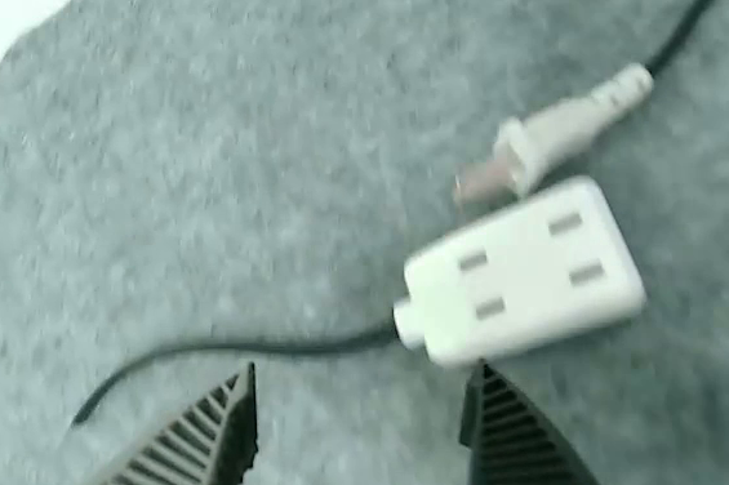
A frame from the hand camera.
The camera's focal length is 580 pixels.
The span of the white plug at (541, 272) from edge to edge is 0.03 m.
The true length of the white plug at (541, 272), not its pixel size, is 0.06 m.
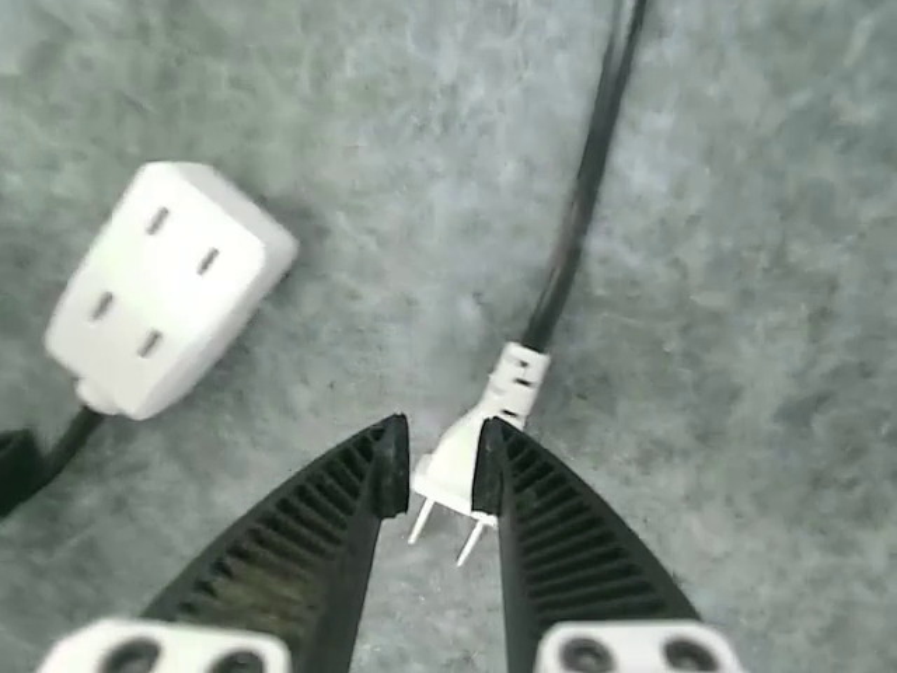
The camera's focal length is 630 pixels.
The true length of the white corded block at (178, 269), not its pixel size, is 0.06 m.
